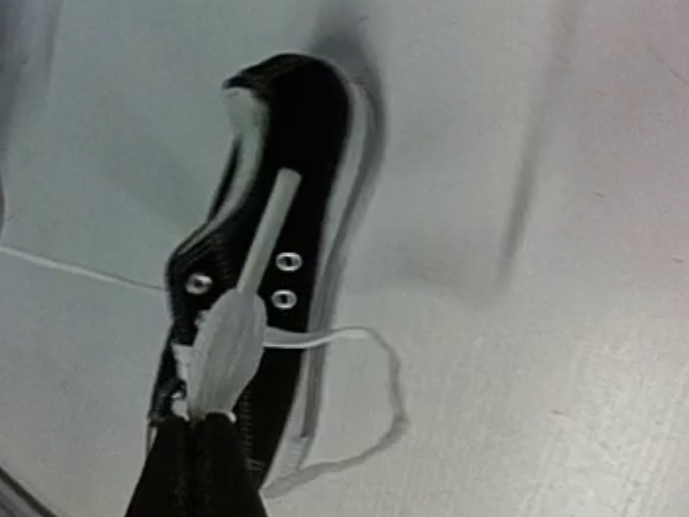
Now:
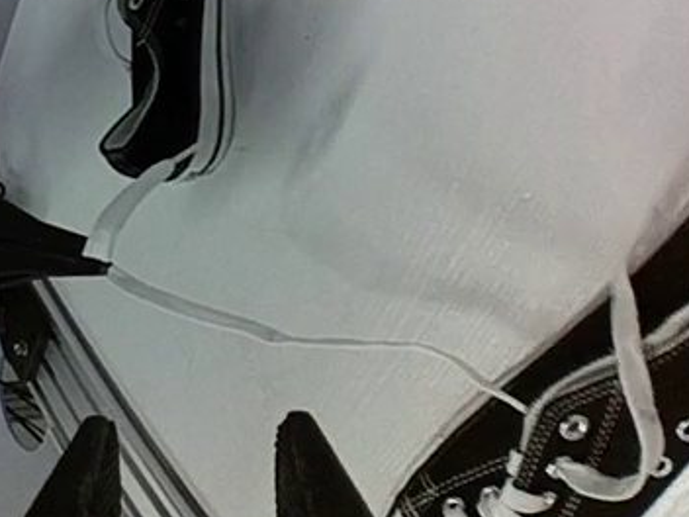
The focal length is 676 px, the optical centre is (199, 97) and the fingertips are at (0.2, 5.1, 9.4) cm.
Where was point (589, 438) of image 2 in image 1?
[217, 287]
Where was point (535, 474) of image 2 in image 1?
[185, 329]
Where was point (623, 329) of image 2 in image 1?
[224, 196]
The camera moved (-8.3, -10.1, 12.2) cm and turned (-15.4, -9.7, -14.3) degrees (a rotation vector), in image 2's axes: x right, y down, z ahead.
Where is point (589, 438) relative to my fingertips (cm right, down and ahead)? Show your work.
Match in image 1: (217, 287)
Lens distortion: too large to triangulate
Estimated depth ≈ 17.9 cm
Right of the camera ≈ 13.0 cm
Down from the camera ≈ 11.4 cm
From the fingertips = (right, down, depth) − fingertips = (13.0, 11.4, 17.9) − (0.2, 5.1, 9.4) = (12.8, 6.3, 8.5) cm
Between the fingers? no
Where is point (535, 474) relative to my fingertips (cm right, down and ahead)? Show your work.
Match in image 1: (185, 329)
Lens distortion: too large to triangulate
Estimated depth ≈ 18.3 cm
Right of the camera ≈ 11.3 cm
Down from the camera ≈ 12.7 cm
From the fingertips = (right, down, depth) − fingertips = (11.3, 12.7, 18.3) − (0.2, 5.1, 9.4) = (11.1, 7.6, 8.9) cm
Between the fingers? no
